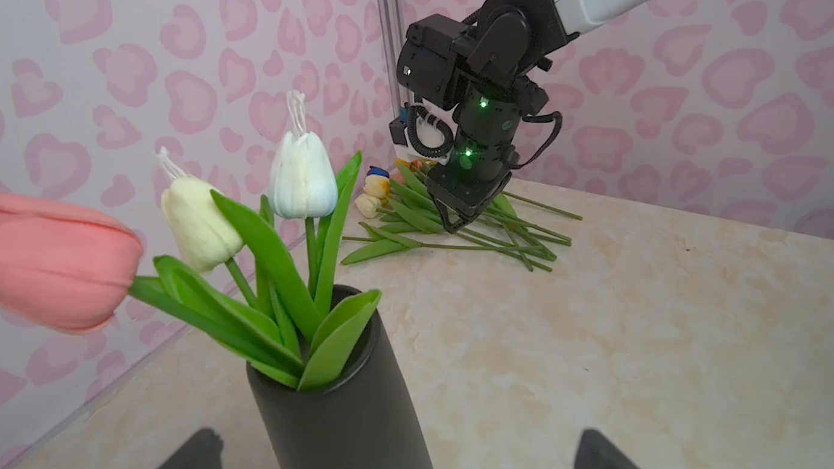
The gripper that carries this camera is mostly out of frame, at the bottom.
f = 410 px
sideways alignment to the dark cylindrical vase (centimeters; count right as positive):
-2
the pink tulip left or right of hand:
left
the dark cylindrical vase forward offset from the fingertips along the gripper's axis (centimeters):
7
